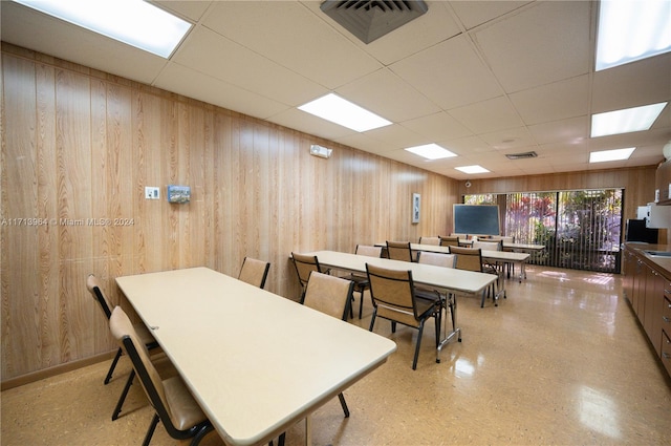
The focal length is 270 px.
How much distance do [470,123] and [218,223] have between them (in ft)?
10.8

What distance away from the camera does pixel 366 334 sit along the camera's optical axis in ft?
4.44

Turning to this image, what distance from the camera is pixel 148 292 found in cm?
199

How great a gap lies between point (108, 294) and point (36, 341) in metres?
0.51

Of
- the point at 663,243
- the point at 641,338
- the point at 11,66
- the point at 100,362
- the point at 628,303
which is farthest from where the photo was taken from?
the point at 663,243

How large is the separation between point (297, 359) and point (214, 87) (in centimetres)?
256

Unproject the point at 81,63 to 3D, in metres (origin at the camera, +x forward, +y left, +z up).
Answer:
(2.17, 2.04, 1.28)

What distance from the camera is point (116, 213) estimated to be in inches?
94.0

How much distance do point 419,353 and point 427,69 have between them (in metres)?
2.54

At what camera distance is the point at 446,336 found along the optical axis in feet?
9.36

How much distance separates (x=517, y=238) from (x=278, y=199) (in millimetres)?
7198

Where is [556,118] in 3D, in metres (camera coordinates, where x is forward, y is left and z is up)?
(3.16, -2.57, 1.22)

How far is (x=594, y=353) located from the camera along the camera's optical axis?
103 inches

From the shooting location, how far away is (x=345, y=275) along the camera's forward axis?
15.3 ft

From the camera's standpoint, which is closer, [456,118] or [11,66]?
[11,66]

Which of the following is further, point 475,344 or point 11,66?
point 475,344

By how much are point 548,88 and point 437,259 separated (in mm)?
1998

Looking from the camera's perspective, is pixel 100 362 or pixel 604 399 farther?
pixel 100 362

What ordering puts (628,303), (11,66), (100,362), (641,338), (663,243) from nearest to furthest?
(11,66), (100,362), (641,338), (628,303), (663,243)

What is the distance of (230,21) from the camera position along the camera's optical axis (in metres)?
1.70

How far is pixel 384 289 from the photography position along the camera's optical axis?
2.42 meters

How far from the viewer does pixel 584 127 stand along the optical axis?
3.45 meters

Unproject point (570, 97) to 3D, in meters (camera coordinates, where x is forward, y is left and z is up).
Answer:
(2.62, -2.27, 1.21)
